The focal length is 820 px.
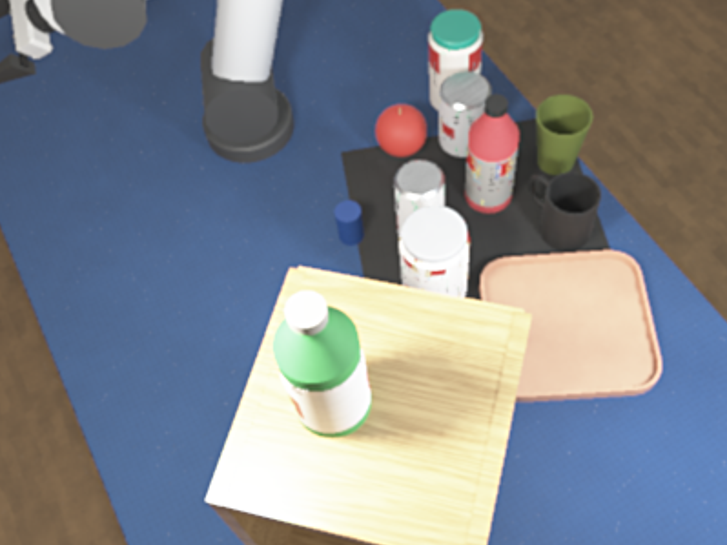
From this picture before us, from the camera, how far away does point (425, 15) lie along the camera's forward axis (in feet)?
4.71

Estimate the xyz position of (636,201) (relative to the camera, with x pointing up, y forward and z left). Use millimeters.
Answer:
(167, 1939, -648)

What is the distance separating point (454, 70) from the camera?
122.5 cm

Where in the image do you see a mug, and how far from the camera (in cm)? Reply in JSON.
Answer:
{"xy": [571, 199], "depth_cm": 117.2}

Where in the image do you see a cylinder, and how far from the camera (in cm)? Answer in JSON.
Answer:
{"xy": [348, 223], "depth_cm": 114.8}

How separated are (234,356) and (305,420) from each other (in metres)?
0.43

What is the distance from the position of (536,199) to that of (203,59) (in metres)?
0.54

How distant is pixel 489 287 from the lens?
1.14 m

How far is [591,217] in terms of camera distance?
43.49 inches

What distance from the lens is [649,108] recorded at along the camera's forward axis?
2086mm

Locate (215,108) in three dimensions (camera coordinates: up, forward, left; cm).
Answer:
(23.5, 119.9, 21.2)

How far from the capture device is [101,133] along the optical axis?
4.432 feet

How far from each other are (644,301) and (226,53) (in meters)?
0.66

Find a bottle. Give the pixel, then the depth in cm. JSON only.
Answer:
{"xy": [491, 157], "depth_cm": 110.2}

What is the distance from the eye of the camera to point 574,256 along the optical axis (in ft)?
3.73

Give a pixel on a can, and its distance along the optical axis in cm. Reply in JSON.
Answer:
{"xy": [460, 110], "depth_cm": 117.6}

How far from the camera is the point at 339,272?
46.15 inches
